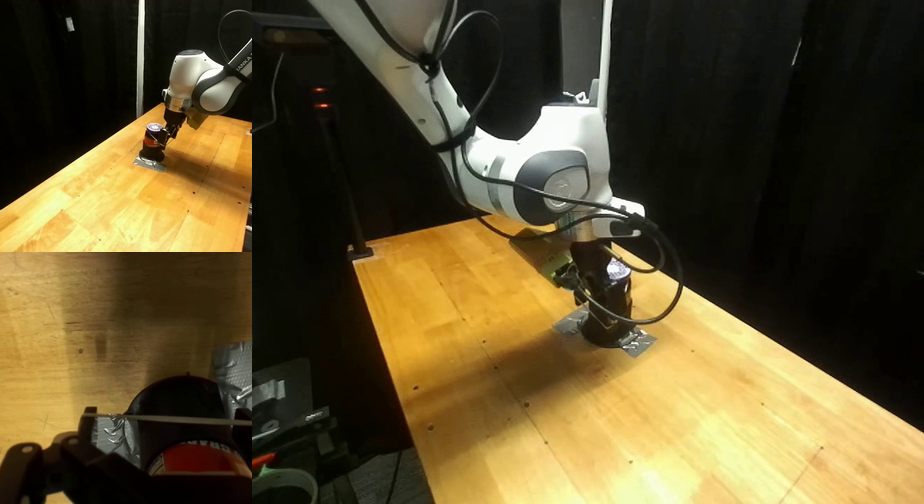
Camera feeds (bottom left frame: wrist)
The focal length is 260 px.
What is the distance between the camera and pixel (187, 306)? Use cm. The camera is 19.5 centimetres from pixel (187, 306).
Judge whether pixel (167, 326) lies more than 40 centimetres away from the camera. no
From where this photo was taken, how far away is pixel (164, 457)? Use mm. That's 163 millimetres.
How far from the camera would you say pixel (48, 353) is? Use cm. 21.6 centimetres.
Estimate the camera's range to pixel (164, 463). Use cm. I'd say 15.7 centimetres.
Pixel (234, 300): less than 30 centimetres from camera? yes
